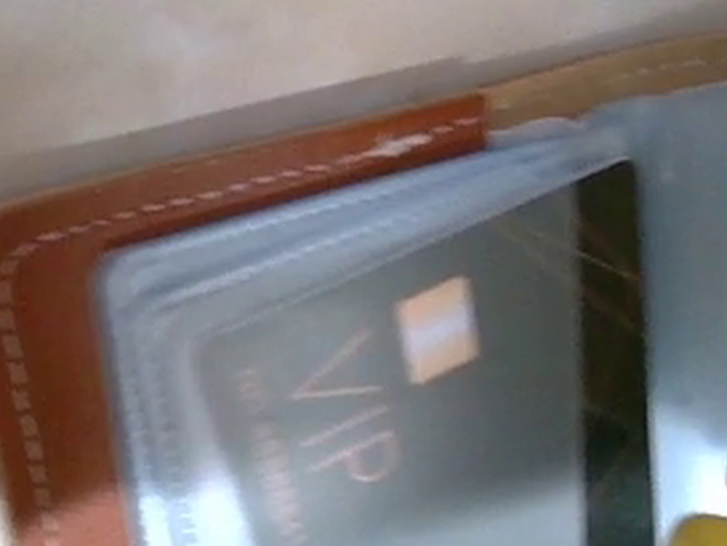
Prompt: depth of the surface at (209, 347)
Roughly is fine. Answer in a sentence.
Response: The camera's distance to the surface at (209, 347) comes out to 4 inches.

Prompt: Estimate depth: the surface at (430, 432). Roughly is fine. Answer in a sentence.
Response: Seen from the camera, the surface at (430, 432) lies at a depth of 5 inches.

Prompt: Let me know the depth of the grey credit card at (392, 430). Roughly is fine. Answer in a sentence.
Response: The estimated depth of the grey credit card at (392, 430) from the camera is 5 inches.

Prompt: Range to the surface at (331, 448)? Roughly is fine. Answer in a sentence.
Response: The camera's distance to the surface at (331, 448) comes out to 5 inches.

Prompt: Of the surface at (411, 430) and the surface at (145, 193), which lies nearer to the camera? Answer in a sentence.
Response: Between the surface at (411, 430) and the surface at (145, 193), the lens is nearest to the surface at (145, 193).

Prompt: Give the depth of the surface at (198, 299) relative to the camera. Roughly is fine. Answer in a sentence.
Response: The distance from the camera to the surface at (198, 299) is 4 inches.

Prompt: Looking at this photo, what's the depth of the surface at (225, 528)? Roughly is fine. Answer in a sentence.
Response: From where the picture was taken, the surface at (225, 528) is about 4 inches away.

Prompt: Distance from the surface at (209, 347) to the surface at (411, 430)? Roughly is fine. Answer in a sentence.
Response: As the crow flies, the surface at (411, 430) to the surface at (209, 347) is 1 inch.

